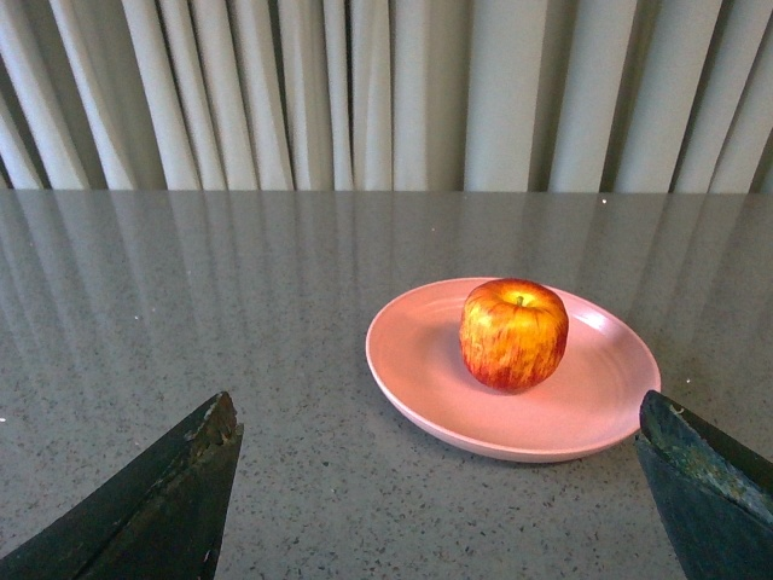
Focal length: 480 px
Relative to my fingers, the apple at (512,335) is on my right.
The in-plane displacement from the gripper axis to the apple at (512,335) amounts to 6.7 cm right and 9.5 cm down.
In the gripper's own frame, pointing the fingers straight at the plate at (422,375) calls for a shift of 1.7 cm right and 14.8 cm down.
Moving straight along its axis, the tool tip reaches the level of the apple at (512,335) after 16.1 cm.
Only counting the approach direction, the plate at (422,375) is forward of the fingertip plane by 19.0 cm.
